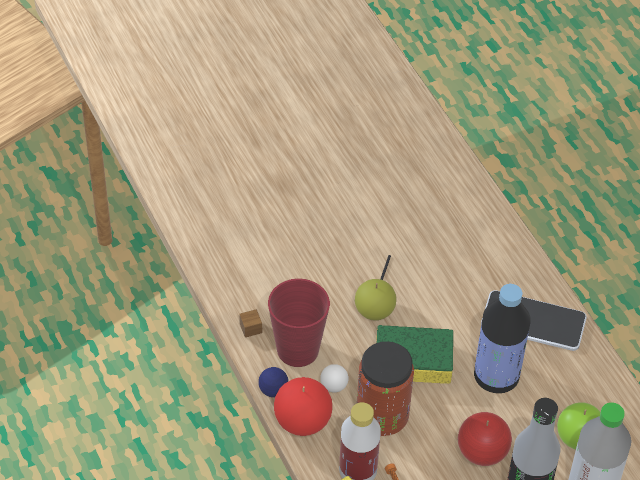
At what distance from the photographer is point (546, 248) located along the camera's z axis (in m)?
3.517

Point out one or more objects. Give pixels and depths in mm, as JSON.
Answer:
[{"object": "cube", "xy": [250, 323], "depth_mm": 2534}, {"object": "bottle", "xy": [502, 341], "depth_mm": 2400}]

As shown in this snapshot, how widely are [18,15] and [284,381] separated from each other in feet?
3.671

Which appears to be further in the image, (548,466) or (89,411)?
(89,411)

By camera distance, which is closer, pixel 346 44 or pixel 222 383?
pixel 346 44

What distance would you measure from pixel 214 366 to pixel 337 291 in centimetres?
76.6

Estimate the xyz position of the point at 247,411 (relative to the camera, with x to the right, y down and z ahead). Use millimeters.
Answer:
(-135, 319, 3258)

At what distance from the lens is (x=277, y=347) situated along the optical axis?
250.6 cm

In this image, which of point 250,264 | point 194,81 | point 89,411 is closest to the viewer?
point 250,264

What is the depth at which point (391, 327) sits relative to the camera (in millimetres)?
2521

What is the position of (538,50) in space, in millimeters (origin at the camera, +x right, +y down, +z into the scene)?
(482, -418, 3869)

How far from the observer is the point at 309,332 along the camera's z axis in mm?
2439

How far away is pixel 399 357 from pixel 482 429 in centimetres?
15.0

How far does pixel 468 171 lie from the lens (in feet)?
9.058

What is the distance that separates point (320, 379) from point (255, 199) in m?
0.363

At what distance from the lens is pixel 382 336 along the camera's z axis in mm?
2510

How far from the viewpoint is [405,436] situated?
2.450 meters

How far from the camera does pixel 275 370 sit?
8.084ft
